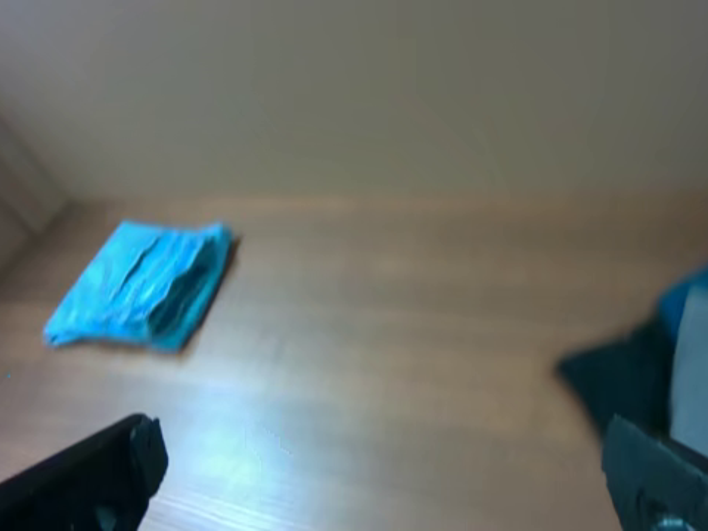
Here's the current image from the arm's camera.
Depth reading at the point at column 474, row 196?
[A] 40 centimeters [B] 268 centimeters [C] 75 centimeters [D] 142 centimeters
[C]
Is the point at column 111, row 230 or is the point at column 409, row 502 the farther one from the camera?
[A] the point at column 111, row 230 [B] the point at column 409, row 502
[A]
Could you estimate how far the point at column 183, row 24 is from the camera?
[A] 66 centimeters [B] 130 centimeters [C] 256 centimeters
[A]
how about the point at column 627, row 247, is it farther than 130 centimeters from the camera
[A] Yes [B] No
[B]
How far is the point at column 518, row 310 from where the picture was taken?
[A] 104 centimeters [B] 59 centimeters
[B]
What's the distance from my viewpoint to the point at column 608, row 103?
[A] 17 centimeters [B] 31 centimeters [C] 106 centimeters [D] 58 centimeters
[D]
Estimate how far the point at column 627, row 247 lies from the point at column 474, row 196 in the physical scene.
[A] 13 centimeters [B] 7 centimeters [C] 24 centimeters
[C]
